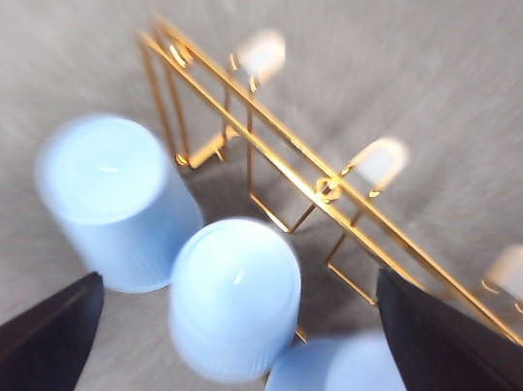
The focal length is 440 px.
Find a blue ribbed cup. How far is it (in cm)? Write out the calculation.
Location: (235, 287)
Endpoints: (170, 298), (298, 303)
Span in the image = √((298 - 170)² + (303 - 298)²) = 128 px
True span ≈ 5.5 cm
Distance = focal length × true span / span in the image = 440 × 5.5 / 128 = 18.9 cm
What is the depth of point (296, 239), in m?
0.344
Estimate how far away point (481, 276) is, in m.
0.332
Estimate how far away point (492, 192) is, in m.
0.354
